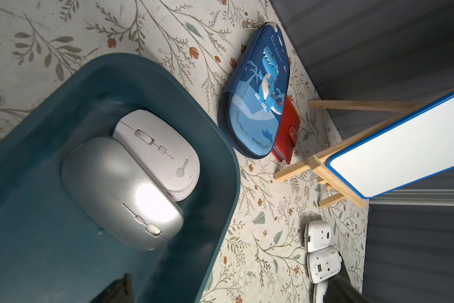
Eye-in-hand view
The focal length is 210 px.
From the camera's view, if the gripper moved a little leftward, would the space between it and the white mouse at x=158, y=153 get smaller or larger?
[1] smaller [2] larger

1

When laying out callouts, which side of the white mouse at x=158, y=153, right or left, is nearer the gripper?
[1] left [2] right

2

